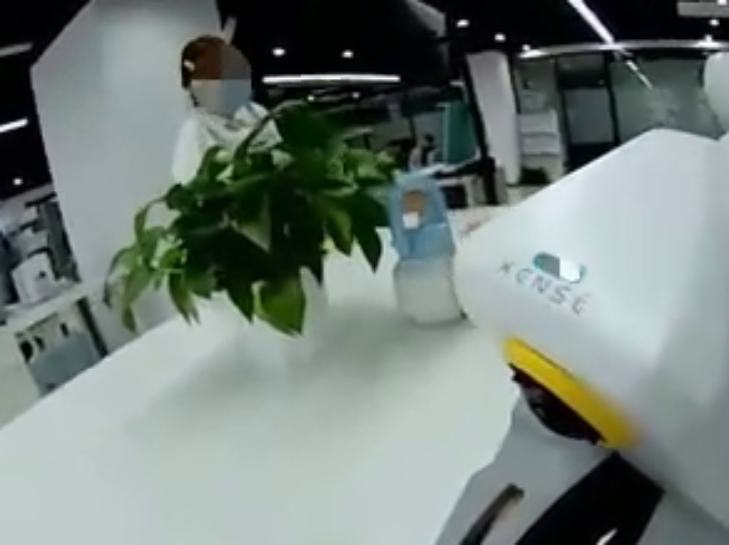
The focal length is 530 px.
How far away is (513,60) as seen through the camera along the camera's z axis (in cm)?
556.4

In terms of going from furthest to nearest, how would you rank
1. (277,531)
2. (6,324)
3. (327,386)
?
(6,324) → (327,386) → (277,531)

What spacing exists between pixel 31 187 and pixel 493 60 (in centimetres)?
495.2

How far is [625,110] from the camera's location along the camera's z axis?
5.217 m

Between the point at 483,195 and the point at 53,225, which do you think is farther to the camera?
the point at 53,225

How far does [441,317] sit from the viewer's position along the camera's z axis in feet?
2.347

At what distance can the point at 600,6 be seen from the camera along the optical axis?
470.5 cm

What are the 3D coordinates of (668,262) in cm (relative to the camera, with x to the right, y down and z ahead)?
(4.2, -0.4, 6.5)

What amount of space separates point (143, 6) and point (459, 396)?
315.8 cm

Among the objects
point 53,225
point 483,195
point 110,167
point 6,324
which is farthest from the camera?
point 53,225

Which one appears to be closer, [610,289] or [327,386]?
[610,289]

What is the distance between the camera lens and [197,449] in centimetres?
53.9

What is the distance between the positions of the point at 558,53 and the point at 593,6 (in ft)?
2.455

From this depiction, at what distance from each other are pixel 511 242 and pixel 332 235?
1.836 ft

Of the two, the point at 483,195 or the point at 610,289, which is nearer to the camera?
the point at 610,289

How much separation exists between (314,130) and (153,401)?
43.6 cm

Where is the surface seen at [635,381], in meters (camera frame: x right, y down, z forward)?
(0.035, 0.013, 0.061)

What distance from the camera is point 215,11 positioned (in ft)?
10.499

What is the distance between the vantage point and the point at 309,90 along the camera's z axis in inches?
198.06

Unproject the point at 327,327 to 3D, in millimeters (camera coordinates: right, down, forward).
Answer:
(-59, 86, 828)

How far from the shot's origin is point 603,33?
5038 millimetres

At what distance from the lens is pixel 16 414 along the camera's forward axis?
2033mm

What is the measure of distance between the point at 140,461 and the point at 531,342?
582 millimetres
